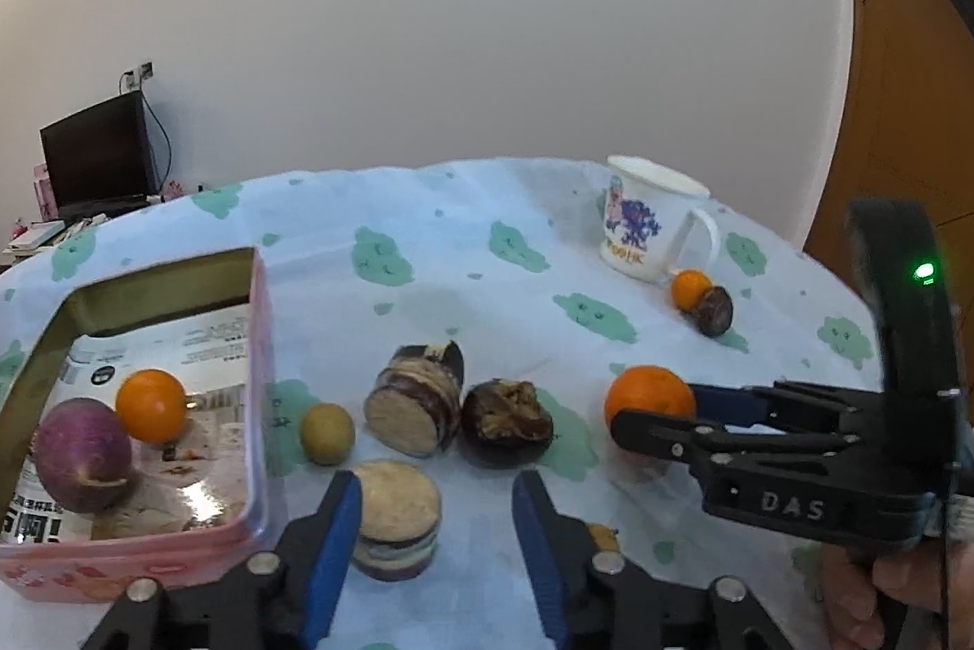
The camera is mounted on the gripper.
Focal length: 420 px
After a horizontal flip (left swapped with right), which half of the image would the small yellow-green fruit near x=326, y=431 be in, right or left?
right
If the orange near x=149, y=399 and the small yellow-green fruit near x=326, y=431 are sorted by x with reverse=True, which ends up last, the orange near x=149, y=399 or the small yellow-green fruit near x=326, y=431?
the orange
